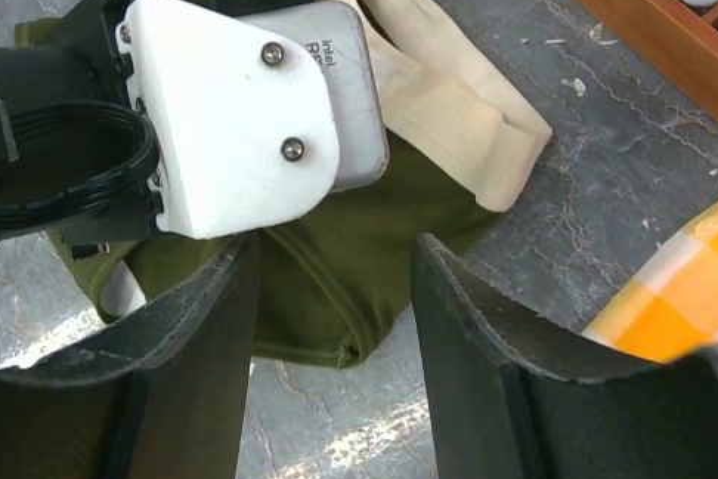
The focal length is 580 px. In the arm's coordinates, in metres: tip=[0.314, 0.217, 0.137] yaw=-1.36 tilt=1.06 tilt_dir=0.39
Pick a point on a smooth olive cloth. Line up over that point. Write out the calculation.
Smooth olive cloth: at (334, 265)
Where the gripper would land: (416, 257)
Offset right in the picture ≈ -0.036 m
Offset up in the picture ≈ -0.002 m
Picture right, in the arm's axes = (cos(yaw), sin(yaw)) = (cos(-1.36), sin(-1.36)) = (0.209, -0.978)
Picture up, in the arm's axes = (-sin(yaw), cos(yaw)) = (0.978, 0.209)
Move = offset right × picture right + offset up × picture up = -0.036 × (0.209, -0.978) + (-0.002) × (0.978, 0.209) = (-0.009, 0.035) m
Goal = tip + move = (0.314, 0.217) + (-0.009, 0.035) = (0.305, 0.252) m
Length of the move = √((-0.009)² + 0.035²) = 0.036 m
Lined up already (within 0.02 m)? 0.036 ≥ 0.02, so no
